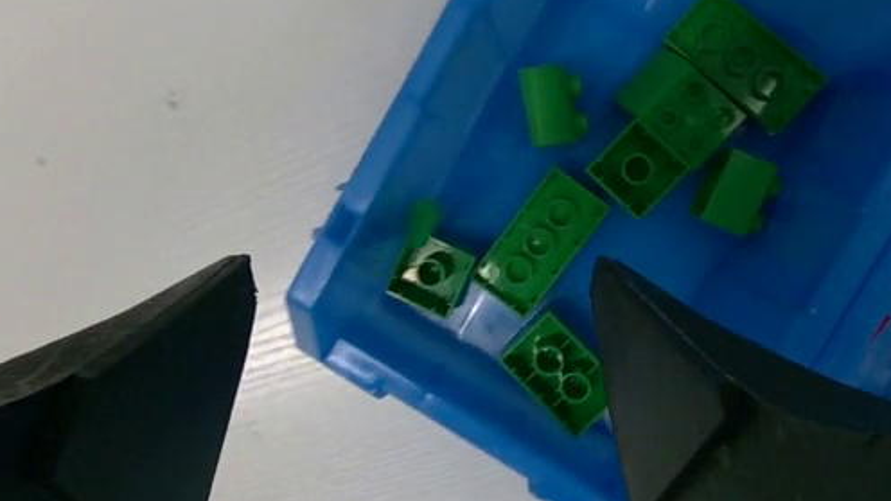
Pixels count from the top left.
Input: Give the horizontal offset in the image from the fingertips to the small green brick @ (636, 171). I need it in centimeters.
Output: right 8.7
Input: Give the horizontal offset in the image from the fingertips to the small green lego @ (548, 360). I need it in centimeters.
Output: right 5.0
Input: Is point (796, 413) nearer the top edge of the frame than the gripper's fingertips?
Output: No.
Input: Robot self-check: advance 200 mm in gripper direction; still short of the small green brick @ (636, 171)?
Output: No.
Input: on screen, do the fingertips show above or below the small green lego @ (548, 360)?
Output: Above.
